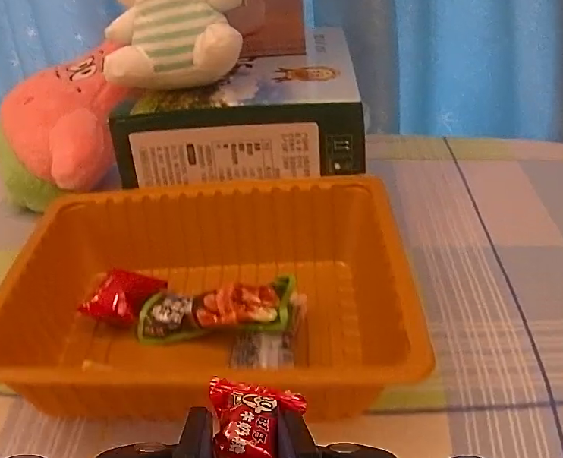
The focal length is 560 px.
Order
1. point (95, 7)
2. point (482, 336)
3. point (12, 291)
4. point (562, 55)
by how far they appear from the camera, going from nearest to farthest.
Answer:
point (12, 291), point (482, 336), point (562, 55), point (95, 7)

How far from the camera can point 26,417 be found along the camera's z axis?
0.342 meters

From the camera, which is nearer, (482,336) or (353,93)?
(482,336)

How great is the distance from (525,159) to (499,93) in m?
0.153

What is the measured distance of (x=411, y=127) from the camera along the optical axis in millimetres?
745

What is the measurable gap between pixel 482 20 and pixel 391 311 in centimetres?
51.9

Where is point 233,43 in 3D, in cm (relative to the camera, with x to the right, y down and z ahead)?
(-3.4, -13.9, 41.1)

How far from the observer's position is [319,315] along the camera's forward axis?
0.408 m

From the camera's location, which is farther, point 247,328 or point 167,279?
point 167,279

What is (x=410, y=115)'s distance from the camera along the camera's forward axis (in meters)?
0.738

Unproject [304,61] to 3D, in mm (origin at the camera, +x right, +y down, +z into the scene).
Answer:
(23, -156, 516)

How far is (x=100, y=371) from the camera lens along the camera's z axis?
0.932 feet

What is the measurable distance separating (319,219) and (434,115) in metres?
0.389

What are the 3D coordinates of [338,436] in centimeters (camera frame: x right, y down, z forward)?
(3.5, 12.3, 32.3)

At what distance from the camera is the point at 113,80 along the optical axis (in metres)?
0.431

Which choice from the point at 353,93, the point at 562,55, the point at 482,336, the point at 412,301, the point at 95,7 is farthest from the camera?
the point at 95,7

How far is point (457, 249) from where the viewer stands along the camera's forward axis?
46.9 cm

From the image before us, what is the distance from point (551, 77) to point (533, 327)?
1.288 feet

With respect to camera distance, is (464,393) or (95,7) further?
(95,7)

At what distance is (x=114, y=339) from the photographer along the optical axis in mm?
396

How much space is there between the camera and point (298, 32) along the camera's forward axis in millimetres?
527

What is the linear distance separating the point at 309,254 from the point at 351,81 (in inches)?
5.76

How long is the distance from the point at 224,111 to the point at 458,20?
0.430 metres
